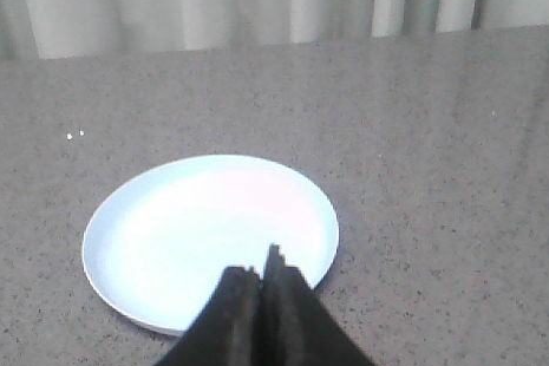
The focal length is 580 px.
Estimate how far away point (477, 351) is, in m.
0.35
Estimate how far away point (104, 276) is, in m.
0.40
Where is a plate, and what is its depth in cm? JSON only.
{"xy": [196, 216], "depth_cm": 46.1}
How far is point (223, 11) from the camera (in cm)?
69.7
